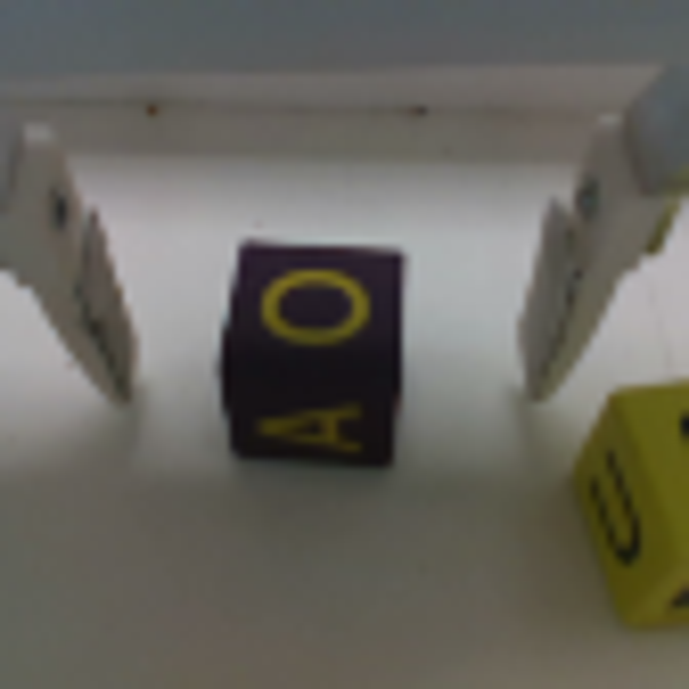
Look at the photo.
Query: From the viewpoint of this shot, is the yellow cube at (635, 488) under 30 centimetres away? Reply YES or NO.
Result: YES
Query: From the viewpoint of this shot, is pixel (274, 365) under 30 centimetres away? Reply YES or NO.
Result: YES
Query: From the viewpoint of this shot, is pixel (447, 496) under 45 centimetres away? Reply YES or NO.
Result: YES
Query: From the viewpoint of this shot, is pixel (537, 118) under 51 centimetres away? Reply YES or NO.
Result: YES
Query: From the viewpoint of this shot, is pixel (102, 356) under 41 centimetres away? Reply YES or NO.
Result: YES
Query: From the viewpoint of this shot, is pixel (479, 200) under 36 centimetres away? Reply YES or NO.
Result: YES
